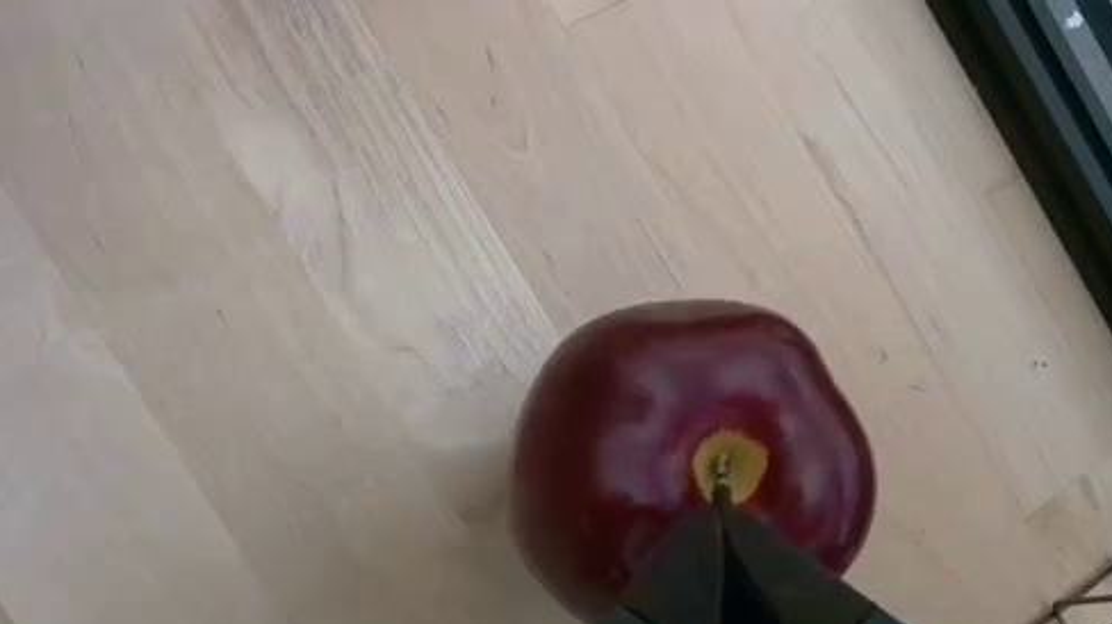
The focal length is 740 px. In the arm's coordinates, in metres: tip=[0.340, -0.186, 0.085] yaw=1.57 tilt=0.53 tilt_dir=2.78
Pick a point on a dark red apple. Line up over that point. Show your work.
Dark red apple: pixel (684, 388)
Spot straight below the gripper: (628, 527)
Gap right in the image ~ -0.004 m
Gap up in the image ~ 0.024 m
Image right, in the arm's axes = (cos(yaw), sin(yaw)) = (cos(1.57), sin(1.57)) = (0.001, 1.000)
Image up, in the arm's axes = (-sin(yaw), cos(yaw)) = (-1.000, 0.001)
Move = gap right * image right + gap up * image up = -0.004 * (0.001, 1.000) + 0.024 * (-1.000, 0.001) = (-0.024, -0.004) m
Target = tip + move = (0.340, -0.186) + (-0.024, -0.004) = (0.316, -0.190) m
Distance to move = sqrt((-0.024)**2 + (-0.004)**2) = 0.024 m
Lined up before moving (within 0.02 m)? 0.024 >= 0.02, so no
